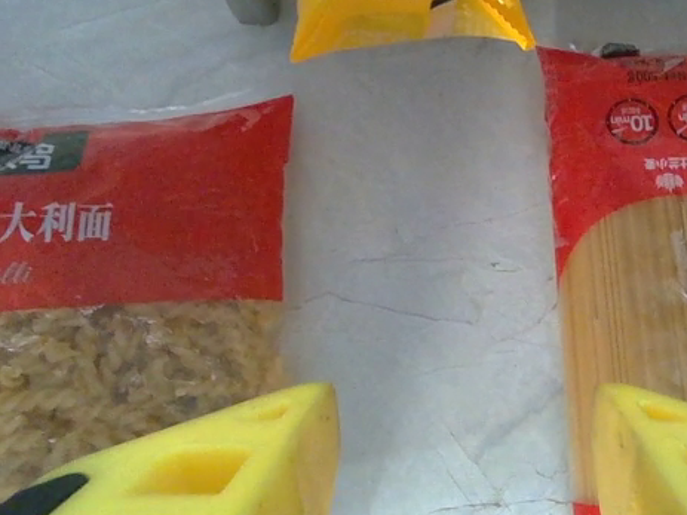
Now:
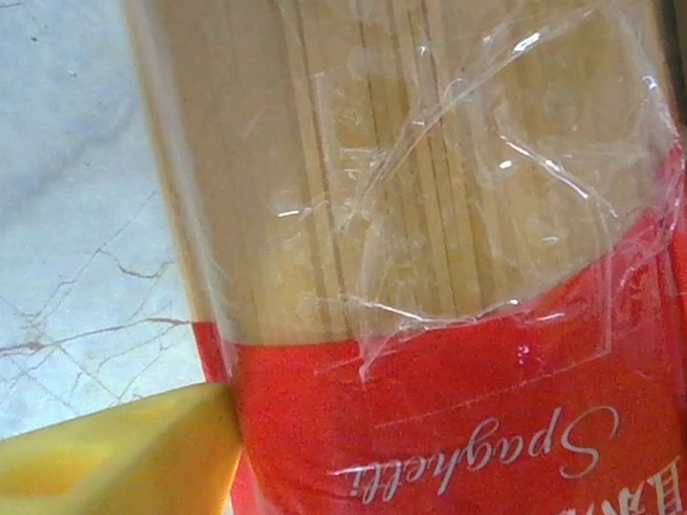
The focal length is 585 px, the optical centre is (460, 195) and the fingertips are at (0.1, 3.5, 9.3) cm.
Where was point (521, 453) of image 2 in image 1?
out of view
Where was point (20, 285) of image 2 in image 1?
[495, 474]
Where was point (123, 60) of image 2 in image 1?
[548, 377]
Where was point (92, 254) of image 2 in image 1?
[526, 463]
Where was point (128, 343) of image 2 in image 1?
[536, 509]
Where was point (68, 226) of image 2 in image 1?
[518, 449]
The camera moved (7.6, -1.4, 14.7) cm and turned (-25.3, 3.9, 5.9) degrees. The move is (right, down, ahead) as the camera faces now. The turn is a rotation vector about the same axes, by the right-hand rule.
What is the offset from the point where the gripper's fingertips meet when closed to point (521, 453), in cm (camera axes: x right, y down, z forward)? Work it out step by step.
Same point in image 1: out of view, so can't triangulate
Depth by eye ≈ 7.9 cm
Right of the camera = (x - centre x) · depth / focal length = (521 - 460) · 7.9 / 585 = 0.8 cm
Down from the camera = (y - centre y) · depth / focal length = (453 - 195) · 7.9 / 585 = 3.5 cm
Offset = (right, down, depth) - fingertips = (0.8, 3.5, 7.9) - (0.1, 3.5, 9.3) = (0.7, 0.0, -1.4) cm
Would closing now pinch that exact spot? yes
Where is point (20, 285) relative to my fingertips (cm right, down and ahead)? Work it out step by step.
Same point in image 1: (495, 474)
Lens distortion: small
Corrected for the turn = (495, 474) rotated by (25.3, -3.9, -5.9) degrees = (466, 195)
Parallax in x = 466 - 20 = 446 px
Pixels from centre = 466 - 460 = 6 px
Depth = (focal length · move right - pixels from centre · move ahead) / parallax = (585 · 7.6 - 6 · 14.7) / 446 = (4446 - 88.2) / 446 = 4357.8 / 446 = 9.8 cm
Right of the camera = (x - centre x) · depth / focal length = (20 - 460) · 9.8 / 585 = -7.4 cm
Down from the camera = (y - centre y) · depth / focal length = (285 - 195) · 9.8 / 585 = 1.5 cm
Offset = (right, down, depth) - fingertips = (-7.4, 1.5, 9.8) - (0.1, 3.5, 9.3) = (-7.5, -2.0, 0.5) cm
Would closing now pinch that exact spot? no
